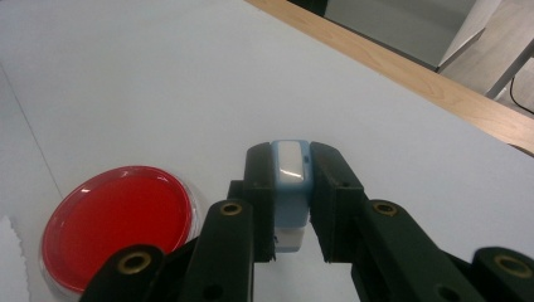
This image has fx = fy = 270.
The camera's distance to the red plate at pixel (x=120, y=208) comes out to 15.8 centimeters.
